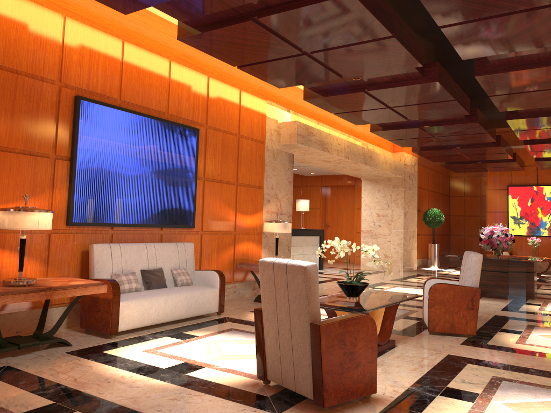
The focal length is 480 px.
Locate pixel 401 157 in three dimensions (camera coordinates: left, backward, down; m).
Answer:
(-3.69, -14.01, -0.87)

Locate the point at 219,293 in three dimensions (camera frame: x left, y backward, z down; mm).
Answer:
(728, -6235, 1393)

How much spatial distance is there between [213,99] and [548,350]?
5412mm

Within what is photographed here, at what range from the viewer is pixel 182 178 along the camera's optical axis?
21.9 ft

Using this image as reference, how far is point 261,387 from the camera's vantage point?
3.54 metres

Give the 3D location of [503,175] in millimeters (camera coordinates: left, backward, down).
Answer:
(-8038, -16778, -437)

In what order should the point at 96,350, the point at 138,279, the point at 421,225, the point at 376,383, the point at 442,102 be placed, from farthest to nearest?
the point at 421,225
the point at 442,102
the point at 138,279
the point at 96,350
the point at 376,383

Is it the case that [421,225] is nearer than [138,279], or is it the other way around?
[138,279]

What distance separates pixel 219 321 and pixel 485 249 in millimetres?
5968

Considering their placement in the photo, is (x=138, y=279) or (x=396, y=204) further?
(x=396, y=204)

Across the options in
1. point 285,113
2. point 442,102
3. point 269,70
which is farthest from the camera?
point 285,113

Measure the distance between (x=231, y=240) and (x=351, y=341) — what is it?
15.1 ft

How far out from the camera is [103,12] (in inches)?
225

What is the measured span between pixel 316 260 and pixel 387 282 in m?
2.84

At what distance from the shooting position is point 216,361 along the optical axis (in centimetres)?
417

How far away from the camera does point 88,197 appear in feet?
17.7

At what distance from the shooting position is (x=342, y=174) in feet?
50.6

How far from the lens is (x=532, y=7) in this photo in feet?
14.6

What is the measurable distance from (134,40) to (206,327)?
3696 mm

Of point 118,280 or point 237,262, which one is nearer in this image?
point 118,280

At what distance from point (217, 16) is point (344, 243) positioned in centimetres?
271

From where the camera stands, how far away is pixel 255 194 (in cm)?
821

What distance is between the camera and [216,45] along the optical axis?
557 centimetres
